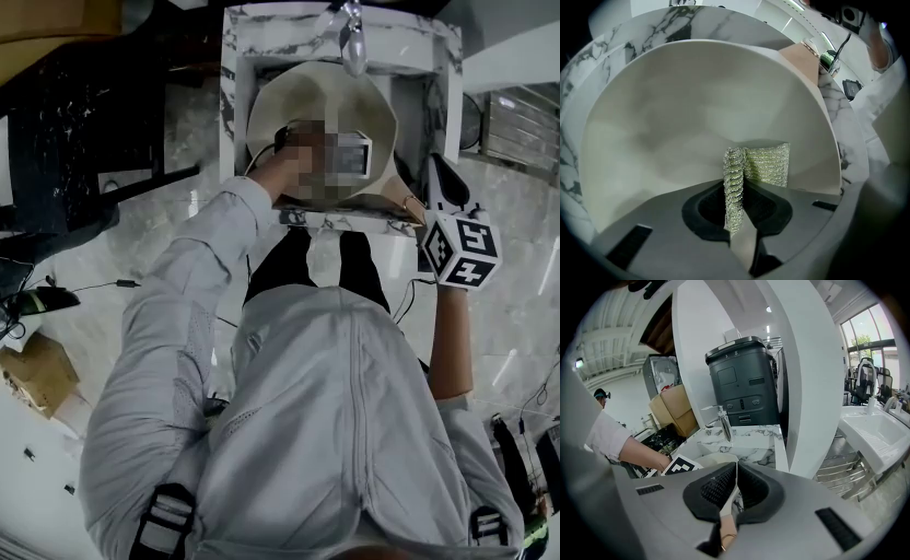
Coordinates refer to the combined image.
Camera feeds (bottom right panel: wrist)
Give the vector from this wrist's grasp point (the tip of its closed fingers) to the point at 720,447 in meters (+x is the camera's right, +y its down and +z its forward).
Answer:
(-0.064, 0.073, 0.267)

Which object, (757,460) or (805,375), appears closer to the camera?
(805,375)

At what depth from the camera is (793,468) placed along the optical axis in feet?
1.381

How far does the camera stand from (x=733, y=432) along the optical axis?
41.1 centimetres

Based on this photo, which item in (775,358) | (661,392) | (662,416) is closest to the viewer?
(661,392)

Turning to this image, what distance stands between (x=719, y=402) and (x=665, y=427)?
56.2cm

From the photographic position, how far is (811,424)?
0.288 metres

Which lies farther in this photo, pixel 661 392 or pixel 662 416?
pixel 662 416

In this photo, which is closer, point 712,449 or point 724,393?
point 712,449

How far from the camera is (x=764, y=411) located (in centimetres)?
66.7

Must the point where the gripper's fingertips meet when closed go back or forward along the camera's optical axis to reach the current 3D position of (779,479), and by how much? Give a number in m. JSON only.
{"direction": "back", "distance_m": 0.047}

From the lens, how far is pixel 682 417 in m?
0.727

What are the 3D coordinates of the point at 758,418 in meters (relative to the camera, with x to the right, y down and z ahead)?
(0.191, -0.022, 0.703)

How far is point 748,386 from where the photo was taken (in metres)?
0.618

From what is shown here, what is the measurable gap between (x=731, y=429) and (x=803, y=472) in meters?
0.567

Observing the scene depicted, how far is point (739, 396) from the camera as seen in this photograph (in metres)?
0.670

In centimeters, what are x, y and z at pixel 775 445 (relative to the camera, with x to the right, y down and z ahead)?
(12.3, 7.9, 23.8)

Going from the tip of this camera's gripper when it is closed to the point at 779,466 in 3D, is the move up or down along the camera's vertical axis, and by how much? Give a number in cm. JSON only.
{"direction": "down", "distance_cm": 5.6}

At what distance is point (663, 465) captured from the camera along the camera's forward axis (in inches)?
5.74

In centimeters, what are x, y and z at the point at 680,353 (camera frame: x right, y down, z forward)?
(-51.8, -63.8, 56.4)

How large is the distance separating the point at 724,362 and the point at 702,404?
470 millimetres

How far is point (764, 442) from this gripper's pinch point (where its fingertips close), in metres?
0.253

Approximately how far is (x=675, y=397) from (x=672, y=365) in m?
1.288

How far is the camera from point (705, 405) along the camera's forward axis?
874mm

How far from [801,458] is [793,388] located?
0.393m

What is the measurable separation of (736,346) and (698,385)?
1.703 ft

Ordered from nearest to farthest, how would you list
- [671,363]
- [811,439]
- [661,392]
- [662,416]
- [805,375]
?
[805,375] → [811,439] → [661,392] → [662,416] → [671,363]
